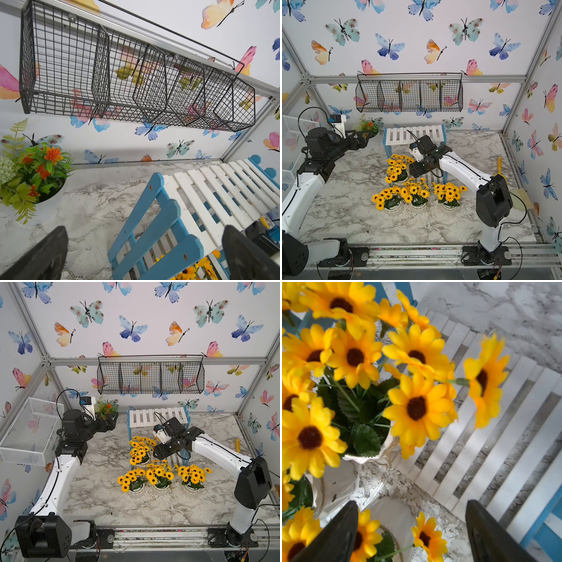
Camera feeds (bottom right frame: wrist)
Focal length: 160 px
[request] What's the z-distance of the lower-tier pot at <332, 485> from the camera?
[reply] It's roughly 7.9 in from the lens.
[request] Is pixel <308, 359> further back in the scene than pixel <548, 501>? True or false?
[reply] False
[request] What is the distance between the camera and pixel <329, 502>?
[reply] Looks like 7.7 in.
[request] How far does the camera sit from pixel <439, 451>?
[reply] Close to 9.0 in.
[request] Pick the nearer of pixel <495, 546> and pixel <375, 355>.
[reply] Pixel <495, 546> is closer.
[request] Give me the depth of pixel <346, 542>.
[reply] The camera is 3.1 in from pixel <346, 542>.
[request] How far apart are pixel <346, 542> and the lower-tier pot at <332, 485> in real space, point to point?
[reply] It's about 5.9 in.
